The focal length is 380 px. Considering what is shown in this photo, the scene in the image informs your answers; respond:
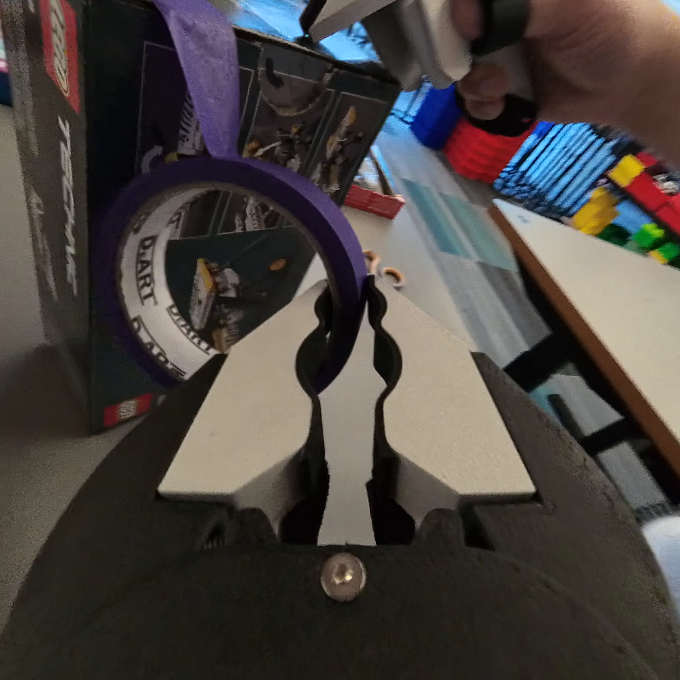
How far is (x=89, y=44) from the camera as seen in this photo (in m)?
0.100

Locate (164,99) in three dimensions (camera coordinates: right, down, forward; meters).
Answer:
(-0.057, -0.079, 0.120)

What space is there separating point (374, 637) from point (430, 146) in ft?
14.520

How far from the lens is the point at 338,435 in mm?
358

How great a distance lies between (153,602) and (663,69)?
30.4cm

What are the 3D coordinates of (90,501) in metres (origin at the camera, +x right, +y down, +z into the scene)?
(-0.042, 0.027, 0.067)

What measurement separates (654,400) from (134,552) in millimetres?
772

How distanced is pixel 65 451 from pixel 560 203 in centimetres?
492.0

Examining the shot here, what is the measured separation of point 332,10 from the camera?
0.142m

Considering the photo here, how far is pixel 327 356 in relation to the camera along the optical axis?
13.4cm

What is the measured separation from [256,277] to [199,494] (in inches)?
7.05

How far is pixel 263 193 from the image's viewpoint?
0.113 meters

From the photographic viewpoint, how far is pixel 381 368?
11.0 centimetres

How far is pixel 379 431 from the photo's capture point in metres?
0.077

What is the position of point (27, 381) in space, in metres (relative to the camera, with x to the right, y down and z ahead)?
(-0.221, 0.028, 0.279)

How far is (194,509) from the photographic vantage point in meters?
0.065

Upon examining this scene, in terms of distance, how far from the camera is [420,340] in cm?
9.9
